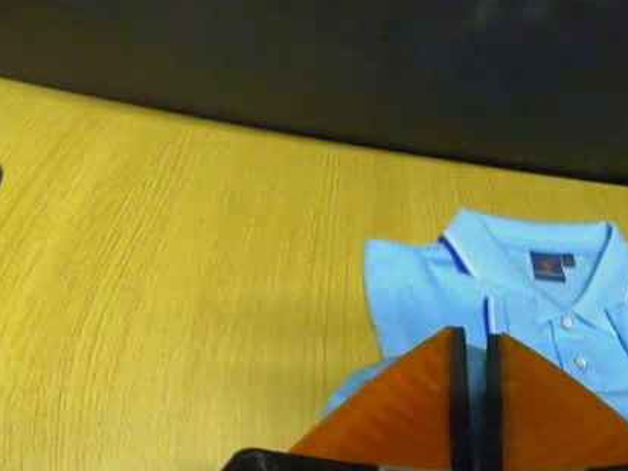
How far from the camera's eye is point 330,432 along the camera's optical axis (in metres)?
0.099

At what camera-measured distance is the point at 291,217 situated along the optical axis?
33.0 cm

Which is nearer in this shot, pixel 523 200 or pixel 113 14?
pixel 113 14

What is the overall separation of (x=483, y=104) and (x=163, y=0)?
25.1 cm

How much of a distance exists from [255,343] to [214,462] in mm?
81

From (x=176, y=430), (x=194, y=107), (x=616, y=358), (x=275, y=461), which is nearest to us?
(x=275, y=461)

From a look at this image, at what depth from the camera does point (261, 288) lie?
11.42 inches

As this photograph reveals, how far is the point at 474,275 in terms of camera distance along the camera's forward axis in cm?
29.2

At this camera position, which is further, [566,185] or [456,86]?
[566,185]

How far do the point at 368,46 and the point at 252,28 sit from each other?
82 mm

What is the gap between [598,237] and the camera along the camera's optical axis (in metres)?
0.325

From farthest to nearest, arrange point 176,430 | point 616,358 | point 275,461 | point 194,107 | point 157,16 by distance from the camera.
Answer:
1. point 194,107
2. point 157,16
3. point 616,358
4. point 176,430
5. point 275,461

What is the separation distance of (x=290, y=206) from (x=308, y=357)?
0.403 feet

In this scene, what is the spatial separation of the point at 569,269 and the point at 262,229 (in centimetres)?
21.0

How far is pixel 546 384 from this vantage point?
0.340 ft

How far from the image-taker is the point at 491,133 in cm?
36.1

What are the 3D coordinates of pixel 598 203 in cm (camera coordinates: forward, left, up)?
(36.8, -24.3, 2.5)

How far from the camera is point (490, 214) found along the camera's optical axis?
337 millimetres

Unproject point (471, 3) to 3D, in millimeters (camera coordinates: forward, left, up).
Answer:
(268, -95, 169)

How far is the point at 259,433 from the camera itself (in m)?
0.230

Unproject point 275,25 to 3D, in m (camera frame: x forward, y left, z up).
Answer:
(0.296, 0.034, 0.152)

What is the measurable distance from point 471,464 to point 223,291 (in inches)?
8.61

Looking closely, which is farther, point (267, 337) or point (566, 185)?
point (566, 185)
